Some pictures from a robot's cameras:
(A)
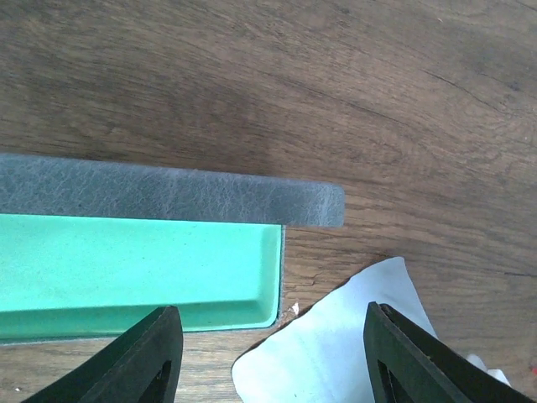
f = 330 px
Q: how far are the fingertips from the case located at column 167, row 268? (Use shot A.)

Roughly 4.2 inches

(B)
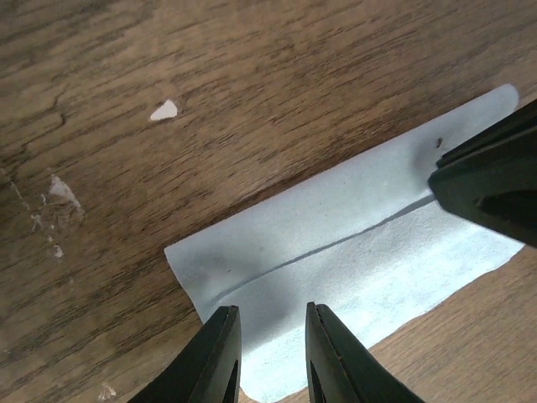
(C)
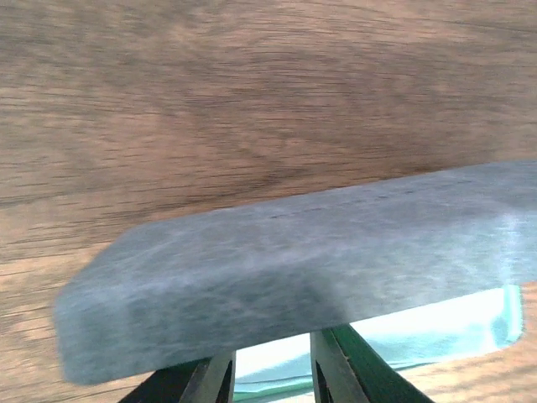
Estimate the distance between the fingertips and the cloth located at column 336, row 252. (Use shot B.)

Roughly 1.3 inches

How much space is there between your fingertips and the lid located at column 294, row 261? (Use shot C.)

Roughly 1.6 inches

